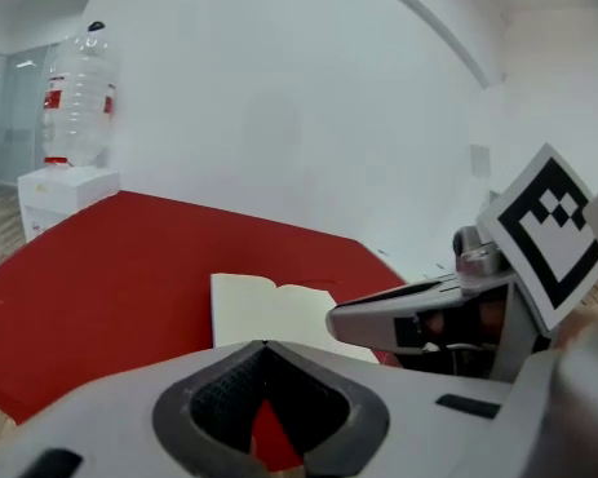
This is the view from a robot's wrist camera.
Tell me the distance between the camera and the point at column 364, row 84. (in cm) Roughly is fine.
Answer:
77
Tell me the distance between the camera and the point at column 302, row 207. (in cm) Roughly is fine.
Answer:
92
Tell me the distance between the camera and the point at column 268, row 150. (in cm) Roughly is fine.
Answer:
77
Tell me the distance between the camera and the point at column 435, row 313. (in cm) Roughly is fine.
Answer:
10
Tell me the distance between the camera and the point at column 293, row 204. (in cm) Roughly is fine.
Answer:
90
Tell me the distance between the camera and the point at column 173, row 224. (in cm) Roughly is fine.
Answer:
52
